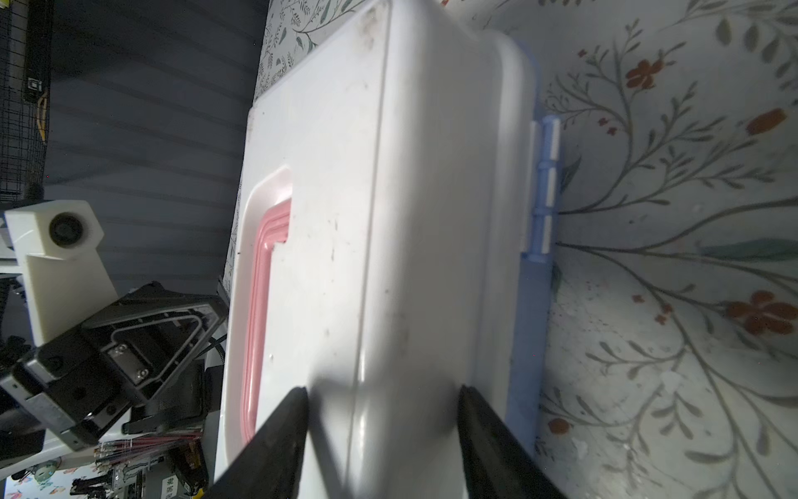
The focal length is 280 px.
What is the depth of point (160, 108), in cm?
52.7
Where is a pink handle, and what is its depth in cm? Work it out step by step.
Location: (272, 233)
Edges: (240, 425), (277, 204)
Apparent span = √((277 - 240)² + (425 - 204)²) = 224 px
Actual span ≈ 11.7 cm
Depth = focal length · actual span / apparent span = 280 · 11.7 / 224 = 14.6 cm
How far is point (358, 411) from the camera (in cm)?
7.5
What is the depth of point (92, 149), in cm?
48.8
